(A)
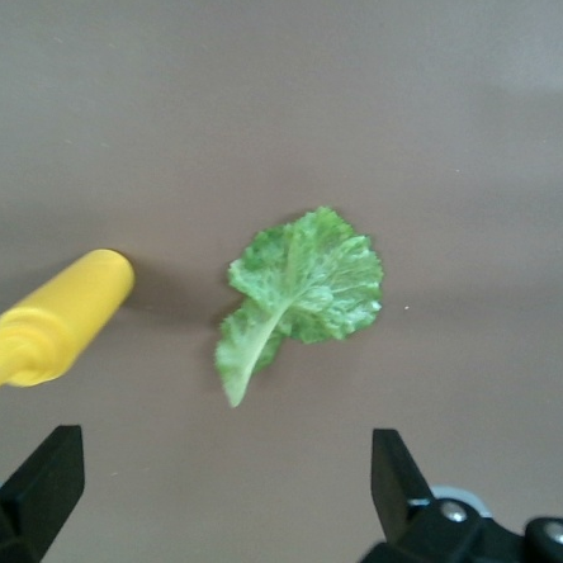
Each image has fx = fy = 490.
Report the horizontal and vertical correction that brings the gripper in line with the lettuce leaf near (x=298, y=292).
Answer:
4 cm to the right, then 1 cm up
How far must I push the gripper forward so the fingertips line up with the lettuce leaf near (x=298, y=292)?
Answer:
23 cm
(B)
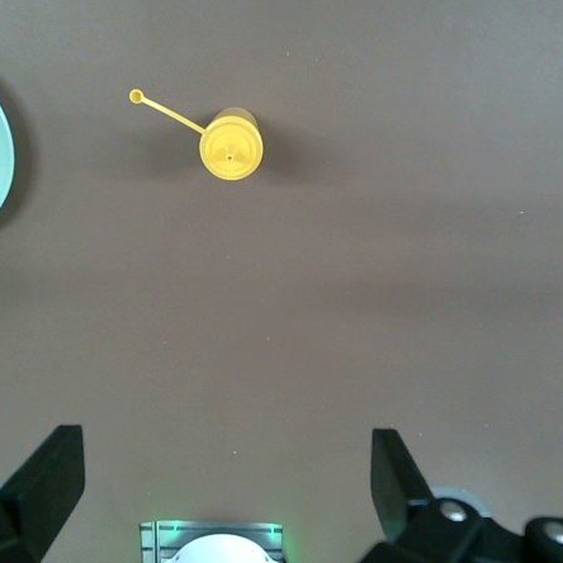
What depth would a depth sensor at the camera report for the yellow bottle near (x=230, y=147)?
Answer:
37 cm
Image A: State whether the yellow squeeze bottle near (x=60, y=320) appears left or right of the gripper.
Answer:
Left
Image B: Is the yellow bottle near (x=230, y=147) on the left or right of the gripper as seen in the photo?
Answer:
Left
